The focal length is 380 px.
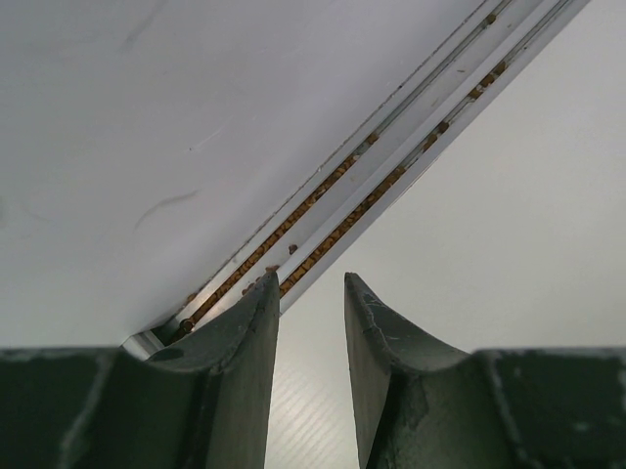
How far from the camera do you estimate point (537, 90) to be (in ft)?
0.95

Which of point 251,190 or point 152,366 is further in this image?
point 251,190

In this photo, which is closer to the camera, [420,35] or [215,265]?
[420,35]

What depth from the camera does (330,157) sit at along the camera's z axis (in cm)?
34.5

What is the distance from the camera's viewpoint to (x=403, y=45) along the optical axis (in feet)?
0.89

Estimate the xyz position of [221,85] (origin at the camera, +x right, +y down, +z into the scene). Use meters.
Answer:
(-0.035, -0.056, 0.142)

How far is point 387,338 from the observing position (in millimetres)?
84

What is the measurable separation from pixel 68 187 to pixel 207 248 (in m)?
0.16

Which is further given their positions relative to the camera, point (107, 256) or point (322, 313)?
point (322, 313)

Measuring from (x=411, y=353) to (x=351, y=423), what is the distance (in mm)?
238

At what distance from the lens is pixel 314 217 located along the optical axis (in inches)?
13.38

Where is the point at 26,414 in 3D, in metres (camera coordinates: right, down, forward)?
(-0.024, 0.015, 0.031)

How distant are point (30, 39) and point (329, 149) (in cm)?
25.9

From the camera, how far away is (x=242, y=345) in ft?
0.26

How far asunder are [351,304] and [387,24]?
0.587 ft

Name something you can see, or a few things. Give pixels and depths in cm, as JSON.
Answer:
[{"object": "metal frame rail", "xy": [381, 167], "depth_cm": 31.7}]

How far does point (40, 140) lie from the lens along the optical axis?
3.96 inches

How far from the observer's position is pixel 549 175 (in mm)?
284
